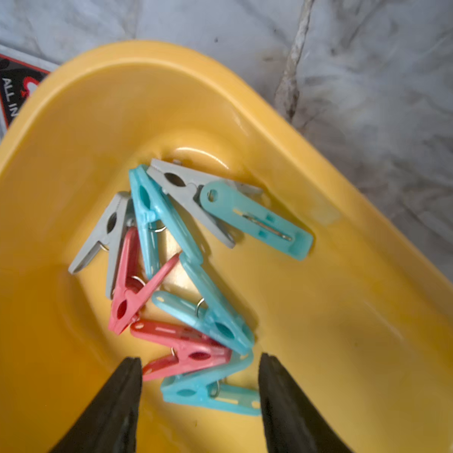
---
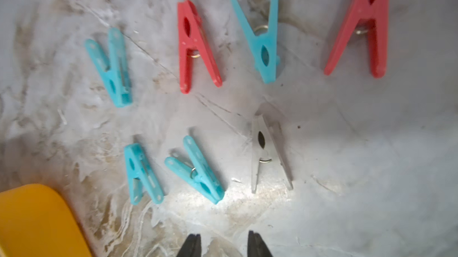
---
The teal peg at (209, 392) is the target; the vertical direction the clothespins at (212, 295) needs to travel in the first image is down.
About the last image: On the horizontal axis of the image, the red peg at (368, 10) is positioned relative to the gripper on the right.
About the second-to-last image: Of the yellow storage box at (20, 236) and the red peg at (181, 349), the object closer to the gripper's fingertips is the red peg.
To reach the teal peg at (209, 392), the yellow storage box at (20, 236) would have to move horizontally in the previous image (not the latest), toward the right.
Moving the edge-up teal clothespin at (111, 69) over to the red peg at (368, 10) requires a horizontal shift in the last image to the right.
